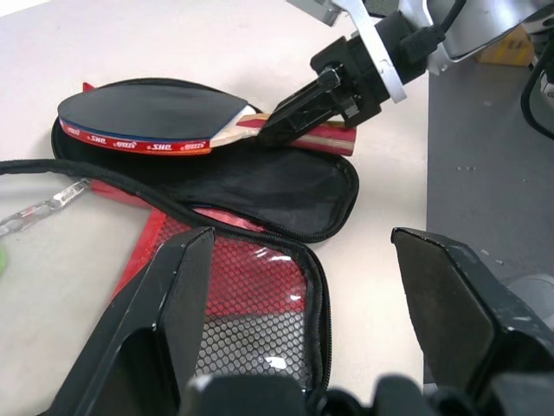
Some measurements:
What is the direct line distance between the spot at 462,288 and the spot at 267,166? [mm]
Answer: about 220 mm
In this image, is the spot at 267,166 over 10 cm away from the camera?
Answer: yes
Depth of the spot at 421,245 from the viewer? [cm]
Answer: about 9 cm
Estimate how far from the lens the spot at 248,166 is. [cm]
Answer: about 27 cm
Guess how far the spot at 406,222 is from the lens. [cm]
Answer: about 27 cm
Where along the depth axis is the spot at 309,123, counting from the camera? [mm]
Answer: about 263 mm
